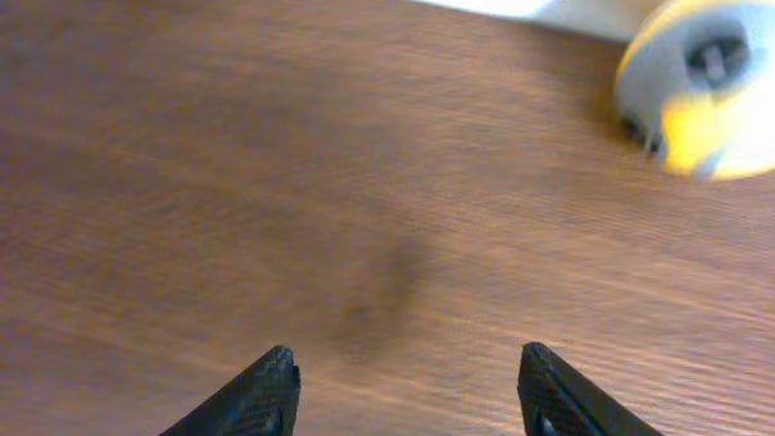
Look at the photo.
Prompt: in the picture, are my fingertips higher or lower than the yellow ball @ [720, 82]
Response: lower

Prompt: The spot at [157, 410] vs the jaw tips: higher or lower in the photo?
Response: lower

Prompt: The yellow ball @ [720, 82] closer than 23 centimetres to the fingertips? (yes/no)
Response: yes

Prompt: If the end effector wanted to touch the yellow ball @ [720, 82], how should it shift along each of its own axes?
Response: 9.1 centimetres to the right, 5.5 centimetres up, 5.5 centimetres forward

